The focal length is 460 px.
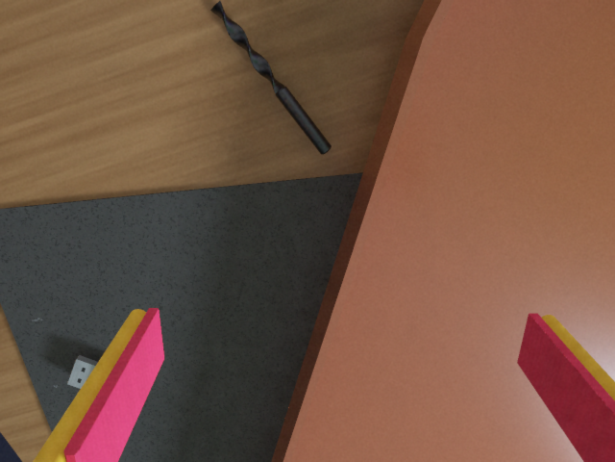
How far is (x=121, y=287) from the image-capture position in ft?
0.593

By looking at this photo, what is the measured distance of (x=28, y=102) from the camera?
155mm

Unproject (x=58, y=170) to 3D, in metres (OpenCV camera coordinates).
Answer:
(-0.090, -0.022, 0.164)

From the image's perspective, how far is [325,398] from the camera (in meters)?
0.199

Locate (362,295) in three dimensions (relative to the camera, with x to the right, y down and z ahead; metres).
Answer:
(0.022, 0.025, 0.180)

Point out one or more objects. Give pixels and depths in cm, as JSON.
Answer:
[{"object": "tray", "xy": [469, 242], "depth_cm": 17.3}]

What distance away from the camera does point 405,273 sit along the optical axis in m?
0.177

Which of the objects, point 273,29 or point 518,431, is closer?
point 273,29

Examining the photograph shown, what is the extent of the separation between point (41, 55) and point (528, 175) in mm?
172

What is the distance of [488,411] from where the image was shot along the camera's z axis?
0.203 meters

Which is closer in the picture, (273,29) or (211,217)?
(273,29)

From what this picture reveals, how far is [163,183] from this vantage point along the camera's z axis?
167mm

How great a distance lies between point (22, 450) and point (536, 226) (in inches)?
9.69

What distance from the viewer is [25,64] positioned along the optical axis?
0.151m

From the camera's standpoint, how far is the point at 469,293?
0.181 metres

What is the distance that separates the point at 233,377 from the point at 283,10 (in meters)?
0.146

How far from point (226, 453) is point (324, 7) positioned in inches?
7.63

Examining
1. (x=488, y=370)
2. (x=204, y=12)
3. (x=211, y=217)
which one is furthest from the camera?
(x=488, y=370)
